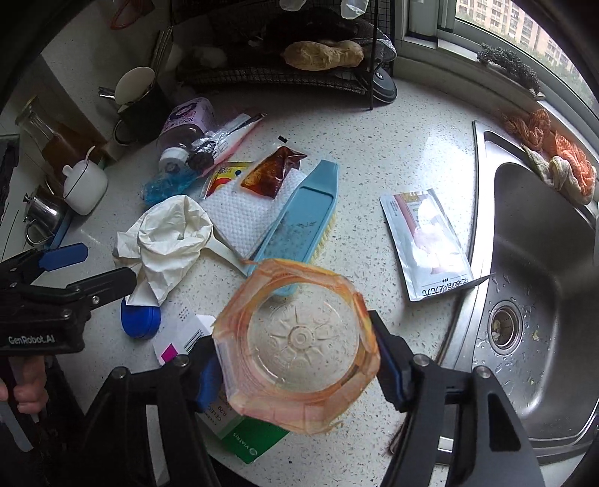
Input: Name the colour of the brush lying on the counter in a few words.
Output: Light blue.
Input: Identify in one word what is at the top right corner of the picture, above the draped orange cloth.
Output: Window
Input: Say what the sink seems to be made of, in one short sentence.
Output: The sink seems to be made of stainless steel.
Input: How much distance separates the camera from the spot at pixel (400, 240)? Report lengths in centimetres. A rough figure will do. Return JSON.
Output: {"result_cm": 17}
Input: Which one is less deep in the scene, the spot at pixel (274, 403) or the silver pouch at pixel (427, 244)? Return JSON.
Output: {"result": "spot at pixel (274, 403)"}
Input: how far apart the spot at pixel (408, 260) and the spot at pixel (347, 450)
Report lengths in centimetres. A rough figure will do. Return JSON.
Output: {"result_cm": 15}
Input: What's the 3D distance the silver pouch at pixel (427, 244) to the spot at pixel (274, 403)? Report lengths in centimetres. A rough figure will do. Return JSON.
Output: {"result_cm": 16}
